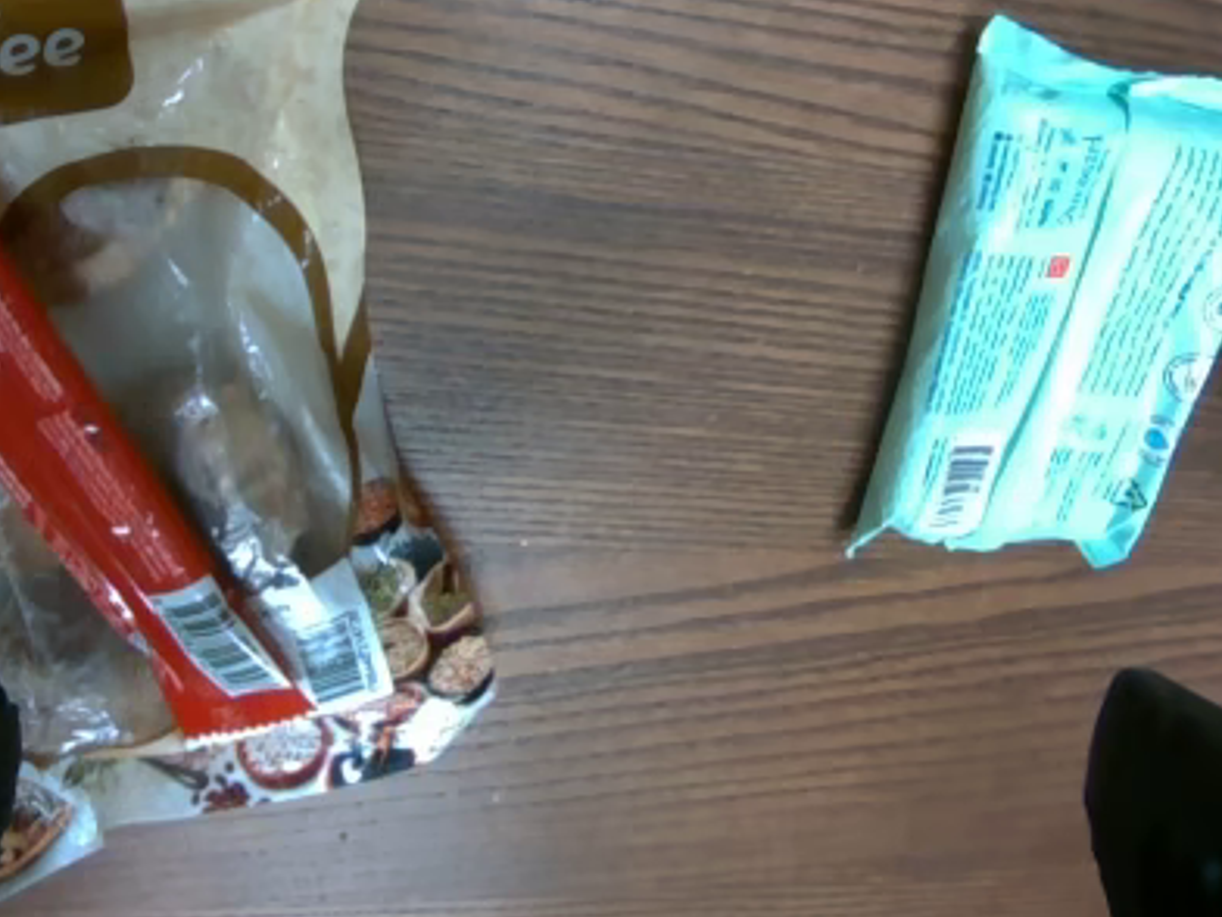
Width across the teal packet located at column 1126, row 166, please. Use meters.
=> 0.071 meters
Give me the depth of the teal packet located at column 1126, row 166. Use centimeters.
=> 21.8 centimeters
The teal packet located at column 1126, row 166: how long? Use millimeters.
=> 116 millimeters
